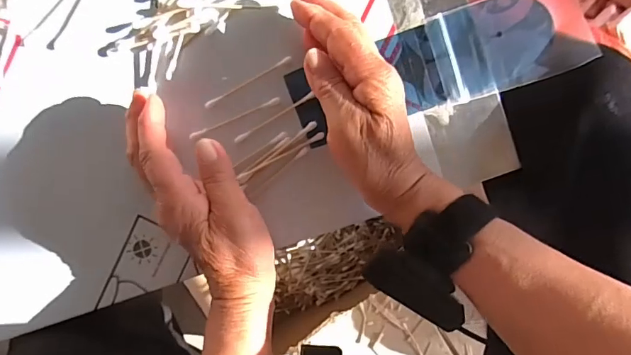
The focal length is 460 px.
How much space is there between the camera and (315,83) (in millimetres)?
290

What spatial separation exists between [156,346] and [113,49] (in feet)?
0.80

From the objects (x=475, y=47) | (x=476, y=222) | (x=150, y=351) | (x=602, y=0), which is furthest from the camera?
(x=602, y=0)

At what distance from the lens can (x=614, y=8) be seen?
689mm

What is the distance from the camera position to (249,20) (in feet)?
1.12

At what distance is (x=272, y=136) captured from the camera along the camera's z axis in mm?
348

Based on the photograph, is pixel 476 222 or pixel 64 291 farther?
pixel 64 291

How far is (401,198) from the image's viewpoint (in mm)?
282

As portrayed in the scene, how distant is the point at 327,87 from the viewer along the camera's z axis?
0.925 ft

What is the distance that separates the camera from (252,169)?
34.7 cm

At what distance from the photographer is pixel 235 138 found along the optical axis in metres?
0.35

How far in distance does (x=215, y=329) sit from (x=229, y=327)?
1.0 cm

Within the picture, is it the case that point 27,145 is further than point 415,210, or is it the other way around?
point 27,145

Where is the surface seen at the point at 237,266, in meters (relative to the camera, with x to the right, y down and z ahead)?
(-0.049, 0.056, 0.285)

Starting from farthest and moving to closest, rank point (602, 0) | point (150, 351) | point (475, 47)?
point (602, 0) → point (150, 351) → point (475, 47)

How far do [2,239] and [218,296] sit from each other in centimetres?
18.9

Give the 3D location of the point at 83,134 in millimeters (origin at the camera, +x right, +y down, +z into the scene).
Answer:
(-178, -33, 347)

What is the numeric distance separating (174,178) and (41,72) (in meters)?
0.16

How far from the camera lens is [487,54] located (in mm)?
341

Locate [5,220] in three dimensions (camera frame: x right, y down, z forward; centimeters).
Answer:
(-24.0, 3.3, 34.9)

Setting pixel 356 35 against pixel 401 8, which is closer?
pixel 356 35

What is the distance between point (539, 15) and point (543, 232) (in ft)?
0.52

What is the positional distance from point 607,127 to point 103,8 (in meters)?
0.37
